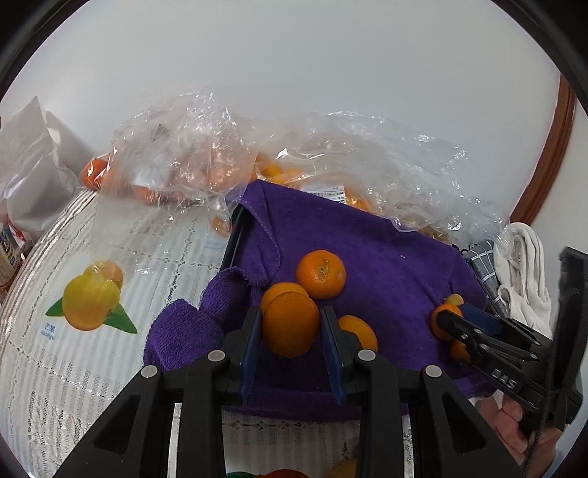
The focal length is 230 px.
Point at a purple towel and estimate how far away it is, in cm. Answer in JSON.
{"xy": [386, 254], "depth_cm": 26.6}
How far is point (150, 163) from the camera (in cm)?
18.2
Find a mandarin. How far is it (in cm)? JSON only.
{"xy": [291, 324], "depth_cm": 10.6}
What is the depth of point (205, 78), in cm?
22.7
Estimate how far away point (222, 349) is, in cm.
8.1
